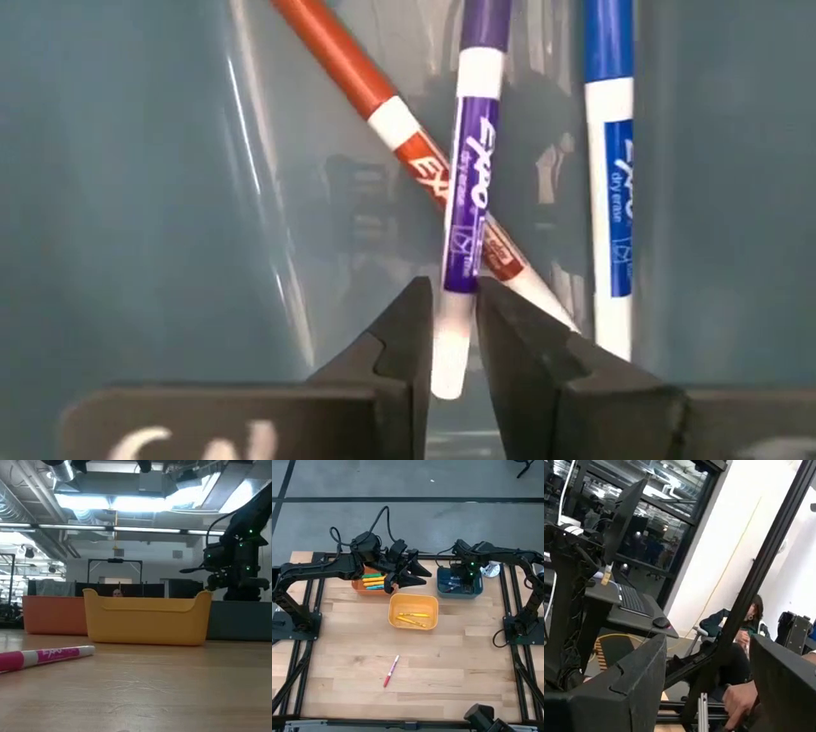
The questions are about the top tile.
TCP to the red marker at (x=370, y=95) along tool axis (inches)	0.8
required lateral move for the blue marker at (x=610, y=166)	right
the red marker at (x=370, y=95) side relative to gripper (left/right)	left
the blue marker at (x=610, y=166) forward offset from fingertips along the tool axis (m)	0.012
